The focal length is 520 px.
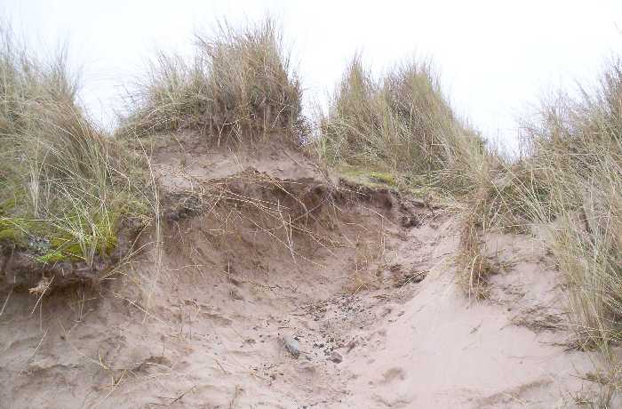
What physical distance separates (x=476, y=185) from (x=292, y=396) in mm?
2007

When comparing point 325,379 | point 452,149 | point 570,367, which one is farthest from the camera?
point 452,149

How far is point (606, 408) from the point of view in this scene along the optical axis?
2.00 m

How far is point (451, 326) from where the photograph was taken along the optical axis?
9.66ft

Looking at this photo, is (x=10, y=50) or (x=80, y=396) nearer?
(x=80, y=396)

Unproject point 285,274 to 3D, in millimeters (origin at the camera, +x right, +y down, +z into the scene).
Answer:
(-196, 540, 4020)

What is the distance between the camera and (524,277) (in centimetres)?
293

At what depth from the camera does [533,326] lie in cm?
262

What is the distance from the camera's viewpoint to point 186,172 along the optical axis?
4.03 meters

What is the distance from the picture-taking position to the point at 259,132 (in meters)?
4.49

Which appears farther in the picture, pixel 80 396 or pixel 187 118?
pixel 187 118

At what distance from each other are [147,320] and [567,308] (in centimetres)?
221

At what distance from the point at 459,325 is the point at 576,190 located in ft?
3.27

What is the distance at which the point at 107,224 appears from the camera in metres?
2.93

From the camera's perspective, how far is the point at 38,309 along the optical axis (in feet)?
9.02

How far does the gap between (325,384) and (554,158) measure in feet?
6.65

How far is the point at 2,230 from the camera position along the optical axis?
276 centimetres

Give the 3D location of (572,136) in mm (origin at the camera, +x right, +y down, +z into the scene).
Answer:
(1914, -497, 3795)

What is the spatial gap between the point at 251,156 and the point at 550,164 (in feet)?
7.62

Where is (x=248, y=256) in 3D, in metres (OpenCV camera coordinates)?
(-0.48, 0.39, 3.94)

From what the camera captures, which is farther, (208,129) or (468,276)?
(208,129)

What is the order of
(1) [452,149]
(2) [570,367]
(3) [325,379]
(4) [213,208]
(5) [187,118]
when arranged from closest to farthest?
1. (2) [570,367]
2. (3) [325,379]
3. (4) [213,208]
4. (5) [187,118]
5. (1) [452,149]

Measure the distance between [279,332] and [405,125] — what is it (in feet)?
11.3
